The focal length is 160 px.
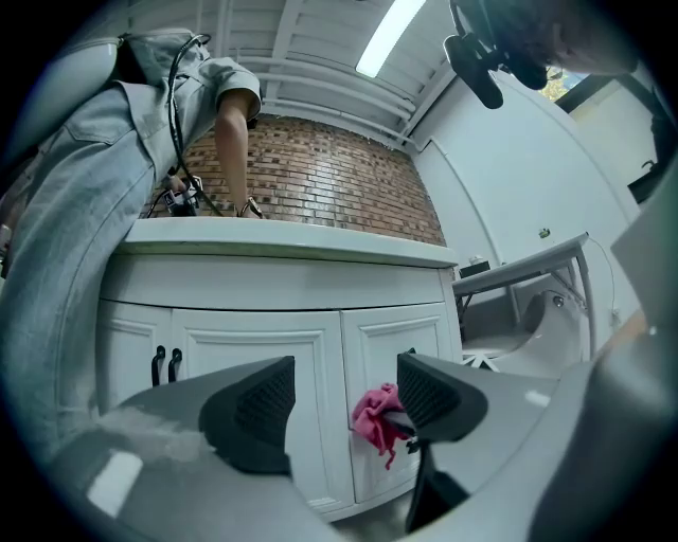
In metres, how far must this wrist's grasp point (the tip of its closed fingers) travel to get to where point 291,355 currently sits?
0.174

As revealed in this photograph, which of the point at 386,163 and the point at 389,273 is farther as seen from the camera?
the point at 386,163

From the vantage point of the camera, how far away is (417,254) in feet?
1.126

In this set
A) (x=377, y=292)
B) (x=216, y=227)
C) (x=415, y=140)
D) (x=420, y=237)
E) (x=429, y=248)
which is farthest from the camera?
(x=415, y=140)

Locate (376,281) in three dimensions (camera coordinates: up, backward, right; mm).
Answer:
(-17, -331, 73)

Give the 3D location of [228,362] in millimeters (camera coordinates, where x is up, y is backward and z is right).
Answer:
(-140, -199, -176)

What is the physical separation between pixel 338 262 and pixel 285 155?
44.83 inches

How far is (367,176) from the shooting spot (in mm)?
1180

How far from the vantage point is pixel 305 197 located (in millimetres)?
915

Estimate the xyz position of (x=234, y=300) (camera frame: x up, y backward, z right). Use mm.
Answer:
(-44, -230, -174)

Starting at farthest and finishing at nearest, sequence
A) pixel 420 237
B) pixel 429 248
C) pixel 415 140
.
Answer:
pixel 415 140 → pixel 420 237 → pixel 429 248

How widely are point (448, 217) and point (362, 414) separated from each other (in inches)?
59.86

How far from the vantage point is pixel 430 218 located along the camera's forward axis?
1.304 m

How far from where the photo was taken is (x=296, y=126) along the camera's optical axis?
3.722 ft

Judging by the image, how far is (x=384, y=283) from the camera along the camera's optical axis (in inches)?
13.22

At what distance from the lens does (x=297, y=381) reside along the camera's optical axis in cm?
22.5

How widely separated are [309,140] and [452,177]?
128.8 centimetres

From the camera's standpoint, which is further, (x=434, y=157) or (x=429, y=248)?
(x=434, y=157)

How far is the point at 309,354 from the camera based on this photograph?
245 millimetres

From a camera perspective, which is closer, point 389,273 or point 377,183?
point 389,273

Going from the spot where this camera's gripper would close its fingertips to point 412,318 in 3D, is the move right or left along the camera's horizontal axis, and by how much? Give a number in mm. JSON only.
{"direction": "right", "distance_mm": 148}

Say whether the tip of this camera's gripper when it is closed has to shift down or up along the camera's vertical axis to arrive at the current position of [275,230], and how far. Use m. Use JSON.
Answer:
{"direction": "up", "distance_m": 0.123}

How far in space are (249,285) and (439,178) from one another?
69.09 inches

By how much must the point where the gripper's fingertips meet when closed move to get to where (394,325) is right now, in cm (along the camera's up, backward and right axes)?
(-5.4, -19.8, 9.9)

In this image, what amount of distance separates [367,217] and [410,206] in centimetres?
50.5

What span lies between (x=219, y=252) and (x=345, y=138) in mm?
1688

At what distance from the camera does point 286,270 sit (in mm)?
275
